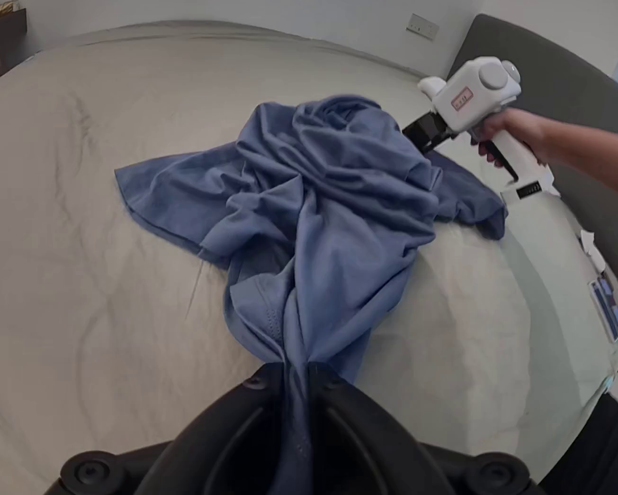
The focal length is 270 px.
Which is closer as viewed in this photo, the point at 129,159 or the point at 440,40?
the point at 129,159

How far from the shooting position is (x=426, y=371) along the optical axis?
0.643 feet

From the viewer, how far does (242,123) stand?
0.336 metres

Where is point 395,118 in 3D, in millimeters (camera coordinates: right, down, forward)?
(186, -272, 513)

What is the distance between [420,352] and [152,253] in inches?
9.16

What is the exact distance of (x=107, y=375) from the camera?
125 millimetres

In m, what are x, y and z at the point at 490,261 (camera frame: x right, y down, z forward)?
(0.242, 0.017, 0.308)

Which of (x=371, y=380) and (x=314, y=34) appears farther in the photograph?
(x=314, y=34)

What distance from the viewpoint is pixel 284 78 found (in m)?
0.504

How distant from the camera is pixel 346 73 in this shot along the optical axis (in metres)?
0.662

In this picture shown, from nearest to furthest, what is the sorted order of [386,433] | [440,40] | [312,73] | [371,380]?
[386,433], [371,380], [312,73], [440,40]

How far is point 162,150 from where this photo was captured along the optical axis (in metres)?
0.263

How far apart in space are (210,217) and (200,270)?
0.046 metres

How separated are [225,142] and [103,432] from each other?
310mm

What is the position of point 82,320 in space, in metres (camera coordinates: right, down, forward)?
(-0.156, 0.051, 0.138)

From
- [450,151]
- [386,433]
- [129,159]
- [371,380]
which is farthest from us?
[450,151]

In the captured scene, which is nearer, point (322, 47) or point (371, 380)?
point (371, 380)

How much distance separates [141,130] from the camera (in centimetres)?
27.9

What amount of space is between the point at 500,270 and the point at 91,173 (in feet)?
1.656

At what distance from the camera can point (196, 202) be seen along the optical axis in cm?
21.4

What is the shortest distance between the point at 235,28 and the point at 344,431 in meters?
1.232

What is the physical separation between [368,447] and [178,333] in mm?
143

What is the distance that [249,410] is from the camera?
2.85 inches
